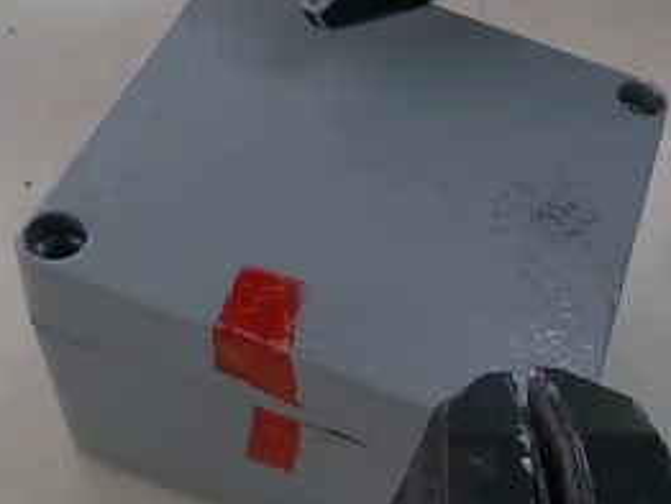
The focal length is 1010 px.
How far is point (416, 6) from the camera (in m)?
0.15
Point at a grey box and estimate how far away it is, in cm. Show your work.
Pixel: (431, 172)
Edges: (75, 164), (603, 353)
Size in the image = √((603 - 75)² + (353 - 164)²) = 561 px
True size ≈ 7.5 cm
Depth = focal length · true size / size in the image = 1010 · 7.5 / 561 = 13.5 cm
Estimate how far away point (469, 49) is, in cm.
16.0
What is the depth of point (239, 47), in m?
0.15
